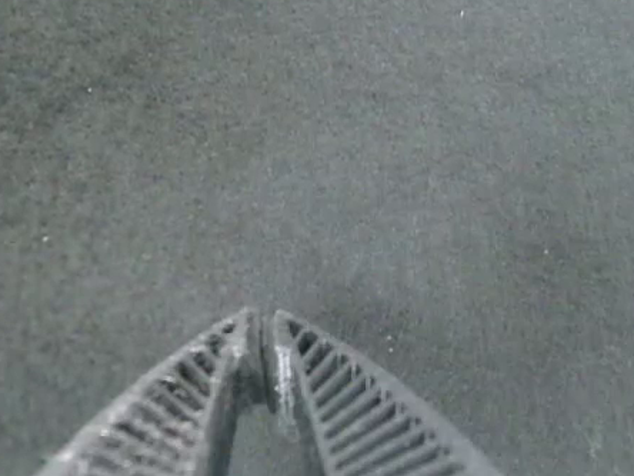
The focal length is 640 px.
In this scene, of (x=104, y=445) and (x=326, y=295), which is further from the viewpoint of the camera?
(x=326, y=295)

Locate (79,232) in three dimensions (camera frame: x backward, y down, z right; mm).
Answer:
(-172, -1, -62)

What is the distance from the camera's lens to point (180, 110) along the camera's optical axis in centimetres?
19.0

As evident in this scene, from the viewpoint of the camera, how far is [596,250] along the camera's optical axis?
0.20 m

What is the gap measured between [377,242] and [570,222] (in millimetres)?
64

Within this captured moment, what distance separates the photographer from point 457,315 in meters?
0.18

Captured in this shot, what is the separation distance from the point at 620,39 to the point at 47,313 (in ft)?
0.69

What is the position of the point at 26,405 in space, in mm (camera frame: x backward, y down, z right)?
(-156, 40, -69)

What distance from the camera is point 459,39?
0.715ft

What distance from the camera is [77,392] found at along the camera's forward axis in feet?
0.52

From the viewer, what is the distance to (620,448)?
0.586 ft

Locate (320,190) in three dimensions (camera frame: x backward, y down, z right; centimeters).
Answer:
(-18.9, -1.4, 0.1)

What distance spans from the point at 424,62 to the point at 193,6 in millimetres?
75

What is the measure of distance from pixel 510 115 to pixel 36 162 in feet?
0.47

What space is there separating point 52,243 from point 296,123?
7.6cm

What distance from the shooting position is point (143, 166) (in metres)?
0.18

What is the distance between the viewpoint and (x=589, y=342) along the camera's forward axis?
0.616ft

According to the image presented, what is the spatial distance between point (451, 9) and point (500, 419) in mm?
137

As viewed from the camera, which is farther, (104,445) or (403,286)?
(403,286)

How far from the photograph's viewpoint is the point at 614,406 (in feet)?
0.60

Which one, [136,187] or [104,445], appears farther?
[136,187]
